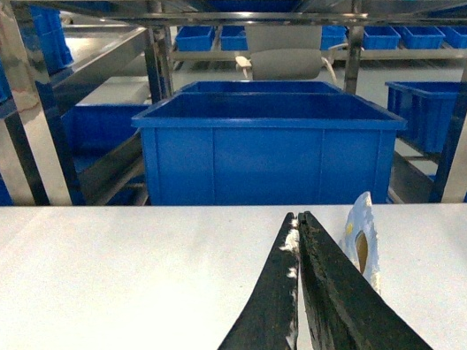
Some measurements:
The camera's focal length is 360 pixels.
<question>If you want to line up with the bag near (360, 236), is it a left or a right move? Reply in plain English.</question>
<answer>Easy: right.</answer>
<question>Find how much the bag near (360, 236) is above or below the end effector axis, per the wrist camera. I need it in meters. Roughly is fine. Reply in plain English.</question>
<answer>Target offset 0.16 metres down.</answer>
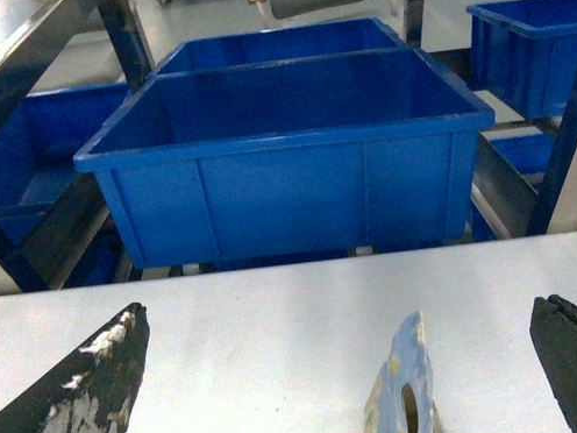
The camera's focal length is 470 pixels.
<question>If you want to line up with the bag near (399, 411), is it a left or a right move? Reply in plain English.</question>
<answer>Easy: right.</answer>
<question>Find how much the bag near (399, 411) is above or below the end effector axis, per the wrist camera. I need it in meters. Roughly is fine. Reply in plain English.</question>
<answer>Target offset 0.17 metres down.</answer>
